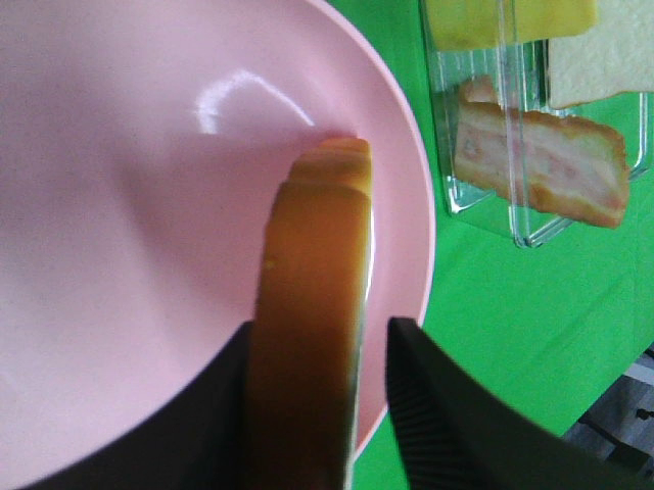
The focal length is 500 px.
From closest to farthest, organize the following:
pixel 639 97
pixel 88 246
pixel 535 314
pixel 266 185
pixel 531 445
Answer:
1. pixel 531 445
2. pixel 88 246
3. pixel 266 185
4. pixel 639 97
5. pixel 535 314

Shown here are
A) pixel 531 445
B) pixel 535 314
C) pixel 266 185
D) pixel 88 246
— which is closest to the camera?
pixel 531 445

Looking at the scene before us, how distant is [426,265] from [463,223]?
0.07 m

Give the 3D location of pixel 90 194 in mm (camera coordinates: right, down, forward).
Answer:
(-72, -9, 156)

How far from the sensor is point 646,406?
2.81m

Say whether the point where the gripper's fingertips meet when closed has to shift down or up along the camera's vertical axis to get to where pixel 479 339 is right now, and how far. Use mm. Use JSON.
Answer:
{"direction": "down", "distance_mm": 41}

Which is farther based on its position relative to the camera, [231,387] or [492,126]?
[492,126]

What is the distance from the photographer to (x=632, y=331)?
47.0 cm

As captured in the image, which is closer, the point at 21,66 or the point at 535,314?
the point at 21,66

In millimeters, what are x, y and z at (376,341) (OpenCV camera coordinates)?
(24, 54, 229)

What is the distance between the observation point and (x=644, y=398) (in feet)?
9.09

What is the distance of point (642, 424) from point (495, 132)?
3.31m

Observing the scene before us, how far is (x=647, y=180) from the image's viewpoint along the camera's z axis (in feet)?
1.41

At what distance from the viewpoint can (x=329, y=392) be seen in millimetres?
84

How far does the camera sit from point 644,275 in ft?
1.52

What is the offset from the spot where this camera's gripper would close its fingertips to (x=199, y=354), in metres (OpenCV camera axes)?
(-0.047, 0.018, 0.070)

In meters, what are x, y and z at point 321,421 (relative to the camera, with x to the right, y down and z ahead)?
(-0.001, 0.033, 0.084)

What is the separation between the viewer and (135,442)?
0.07m

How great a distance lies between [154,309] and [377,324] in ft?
0.33

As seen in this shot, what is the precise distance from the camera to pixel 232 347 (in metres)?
0.10

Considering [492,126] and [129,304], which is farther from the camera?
[492,126]

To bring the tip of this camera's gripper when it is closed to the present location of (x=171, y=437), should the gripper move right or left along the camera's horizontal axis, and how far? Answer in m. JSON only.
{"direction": "left", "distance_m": 0.022}

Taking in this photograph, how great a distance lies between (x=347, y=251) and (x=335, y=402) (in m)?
0.03

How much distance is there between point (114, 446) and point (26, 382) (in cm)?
10.7

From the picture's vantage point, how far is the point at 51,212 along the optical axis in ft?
0.49

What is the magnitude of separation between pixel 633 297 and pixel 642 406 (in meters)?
2.90

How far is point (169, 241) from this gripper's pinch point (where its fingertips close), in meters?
0.08
